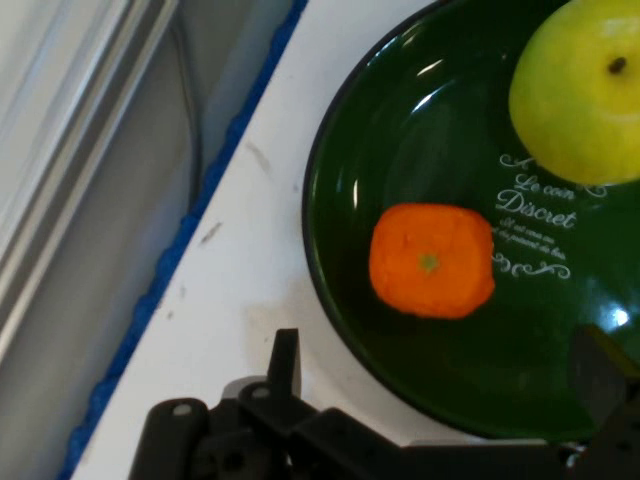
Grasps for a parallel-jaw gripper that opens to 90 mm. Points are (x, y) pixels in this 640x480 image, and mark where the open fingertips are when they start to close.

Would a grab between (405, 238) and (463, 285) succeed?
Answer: No

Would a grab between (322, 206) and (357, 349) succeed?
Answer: No

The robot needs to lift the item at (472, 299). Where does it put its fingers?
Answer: [[358, 262], [516, 264]]

